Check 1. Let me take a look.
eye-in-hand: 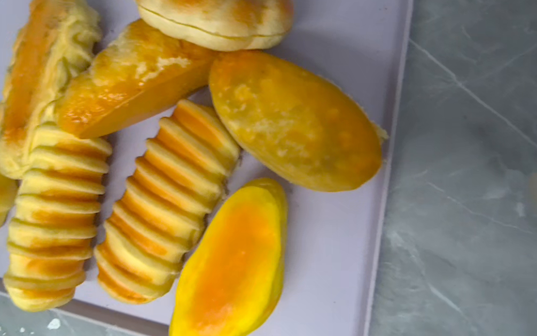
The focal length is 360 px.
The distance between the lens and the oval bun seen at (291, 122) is 22 centimeters.
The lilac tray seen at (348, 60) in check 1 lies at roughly 27 centimeters from the camera.
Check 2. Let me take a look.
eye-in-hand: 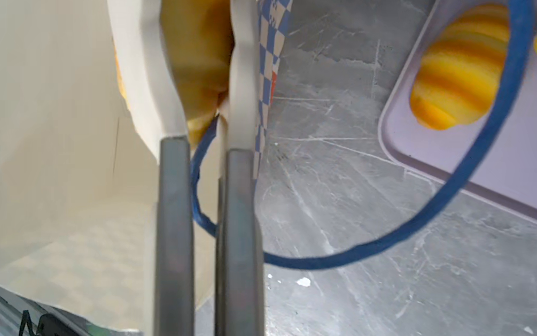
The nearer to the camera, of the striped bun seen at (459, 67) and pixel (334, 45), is the striped bun seen at (459, 67).
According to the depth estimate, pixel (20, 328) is 47 centimeters from the camera.
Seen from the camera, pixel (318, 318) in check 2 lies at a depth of 37 centimeters.
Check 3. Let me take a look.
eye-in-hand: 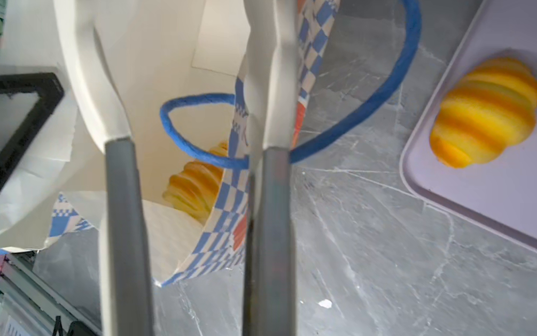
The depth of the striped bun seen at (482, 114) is 34 centimeters.
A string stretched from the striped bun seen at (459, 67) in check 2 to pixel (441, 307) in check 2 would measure 19 centimeters.
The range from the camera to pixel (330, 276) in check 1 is 25 centimeters.
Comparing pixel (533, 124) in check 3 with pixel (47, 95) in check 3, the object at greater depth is pixel (533, 124) in check 3.
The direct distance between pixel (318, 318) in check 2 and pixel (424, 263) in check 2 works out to 11 centimeters.
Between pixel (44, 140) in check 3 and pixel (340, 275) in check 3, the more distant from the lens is pixel (340, 275) in check 3.
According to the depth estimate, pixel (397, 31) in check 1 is 27 centimeters from the camera.
